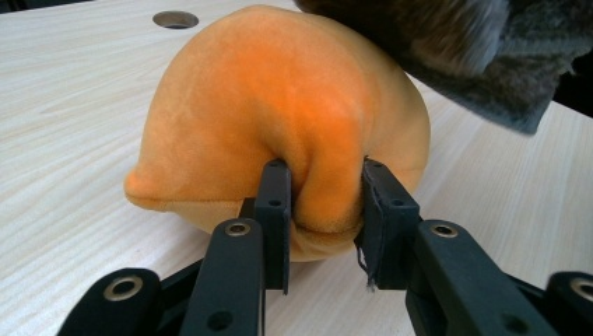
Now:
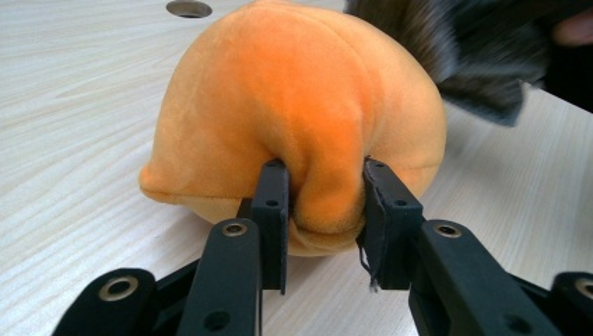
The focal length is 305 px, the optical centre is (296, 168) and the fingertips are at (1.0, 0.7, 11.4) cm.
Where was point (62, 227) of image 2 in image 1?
[43, 244]
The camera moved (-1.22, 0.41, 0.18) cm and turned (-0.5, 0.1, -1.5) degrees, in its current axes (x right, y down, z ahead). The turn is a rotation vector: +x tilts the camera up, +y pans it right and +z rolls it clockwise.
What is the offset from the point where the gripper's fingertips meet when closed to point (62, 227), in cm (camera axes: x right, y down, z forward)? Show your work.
Same point in image 1: (43, 244)
Lens distortion: small
Corrected for the turn = (43, 244) rotated by (0.5, -0.1, 1.5) degrees = (41, 235)
Disparity in x = 41 − 62 = -21 px
Pixels from centre = 41 − 296 = -255 px
Depth = (focal length × move right − pixels from centre × move ahead) / disparity = (305 × (-1.22) − (-255) × 0.18) / (-21) = (-372.1 − (-45.9)) / (-21) = -326.2 / (-21) = 15.5 cm
Right of the camera ≈ -12.1 cm
Down from the camera ≈ 3.1 cm
Offset = (right, down, depth) − fingertips = (-12.1, 3.1, 15.5) − (1.0, 0.7, 11.4) = (-13.1, 2.4, 4.1) cm
Would closing now pinch that exact spot? no
